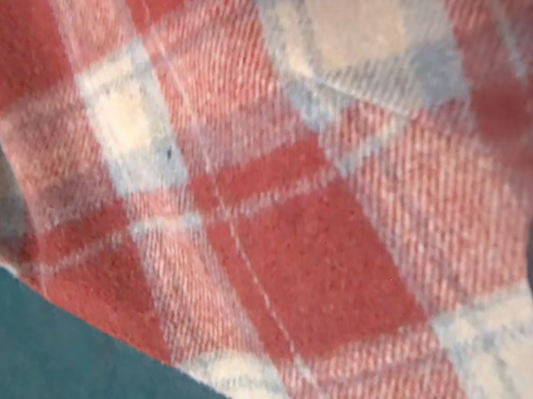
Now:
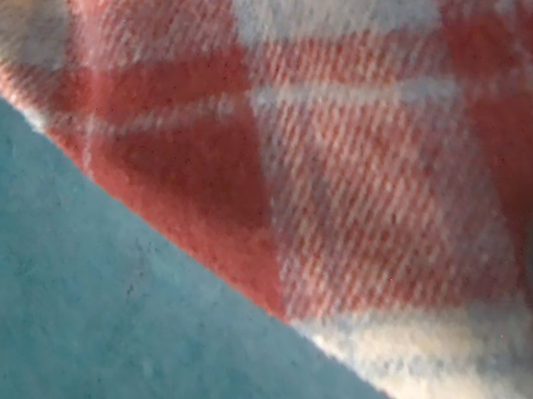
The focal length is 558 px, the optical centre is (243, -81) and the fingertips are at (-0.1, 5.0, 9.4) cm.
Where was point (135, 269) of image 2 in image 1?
[104, 354]
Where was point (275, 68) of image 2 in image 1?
[139, 208]
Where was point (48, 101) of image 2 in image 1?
[17, 257]
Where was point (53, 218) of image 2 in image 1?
[52, 326]
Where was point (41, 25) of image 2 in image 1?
[7, 208]
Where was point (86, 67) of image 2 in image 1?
[35, 230]
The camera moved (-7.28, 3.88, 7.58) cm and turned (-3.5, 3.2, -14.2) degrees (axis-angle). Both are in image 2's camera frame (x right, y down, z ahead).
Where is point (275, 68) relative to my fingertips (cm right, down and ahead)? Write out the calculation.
In image 1: (139, 208)
Lens distortion: small
With the camera's turn undone = (139, 208) rotated by (3.5, -3.2, 14.2) degrees = (47, 133)
Disparity in x = 47 − 275 = -228 px
Pixels from centre = 47 − 243 = -196 px
Depth = (focal length × move right − pixels from centre × move ahead) ÷ disparity = (558 × (-7.28) − (-196) × 7.58) ÷ (-228) = (-4062.24 − (-1485.68)) ÷ (-228) = -2576.56 ÷ (-228) = 11.3 cm
Right of the camera ≈ 0.7 cm
Down from the camera ≈ 2.8 cm
Offset = (right, down, depth) − fingertips = (0.7, 2.8, 11.3) − (-0.1, 5.0, 9.4) = (0.8, -2.2, 1.9) cm
Between the fingers? no
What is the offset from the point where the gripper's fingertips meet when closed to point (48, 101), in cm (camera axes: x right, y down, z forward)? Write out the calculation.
In image 1: (17, 257)
Lens distortion: small
With the camera's turn undone = (17, 257) rotated by (3.5, -3.2, 14.2) degrees = (-85, 153)
Disparity in x = -85 − 48 = -133 px
Pixels from centre = -85 − 243 = -328 px
Depth = (focal length × move right − pixels from centre × move ahead) ÷ disparity = (558 × (-7.28) − (-328) × 7.58) ÷ (-133) = (-4062.24 − (-2486.24)) ÷ (-133) = -1576 ÷ (-133) = 11.8 cm
Right of the camera ≈ -4.2 cm
Down from the camera ≈ 3.6 cm
Offset = (right, down, depth) − fingertips = (-4.2, 3.6, 11.8) − (-0.1, 5.0, 9.4) = (-4.1, -1.4, 2.4) cm
Between the fingers? no
